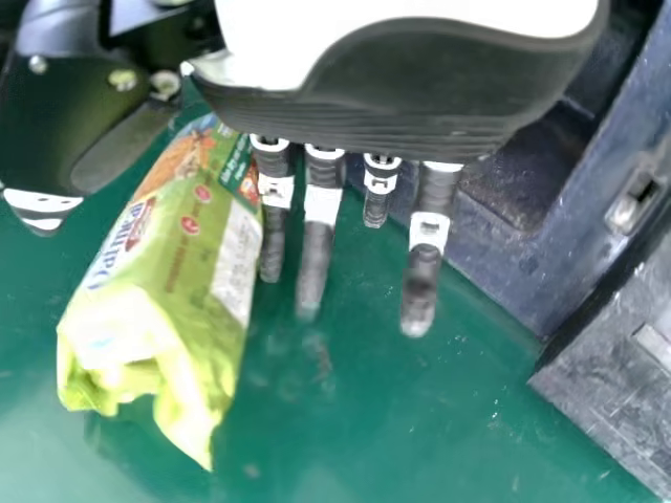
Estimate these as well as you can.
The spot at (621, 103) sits 5 in from the camera.
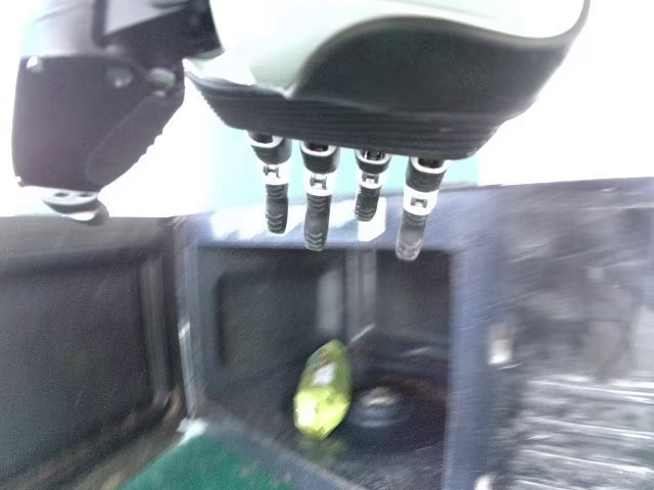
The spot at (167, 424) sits 13 in from the camera.
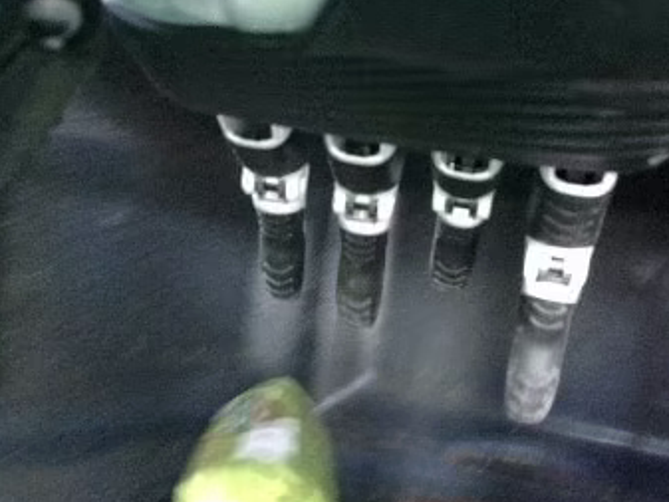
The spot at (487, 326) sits 18 in from the camera.
